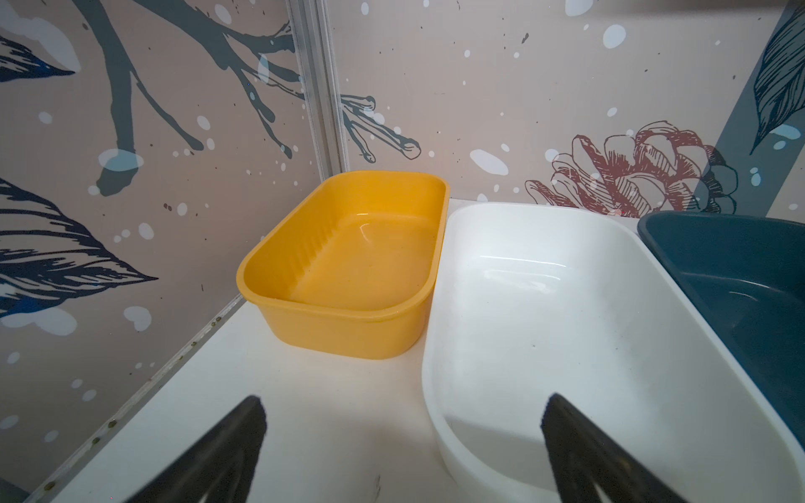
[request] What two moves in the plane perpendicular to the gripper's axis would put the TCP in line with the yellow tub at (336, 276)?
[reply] left: 0.069 m; down: 0.086 m
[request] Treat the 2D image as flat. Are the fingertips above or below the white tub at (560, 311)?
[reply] below
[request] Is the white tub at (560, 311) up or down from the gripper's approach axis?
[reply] down
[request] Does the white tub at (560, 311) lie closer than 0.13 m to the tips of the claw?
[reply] nope
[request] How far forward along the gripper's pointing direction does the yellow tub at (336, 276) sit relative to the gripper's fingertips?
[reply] 0.211 m
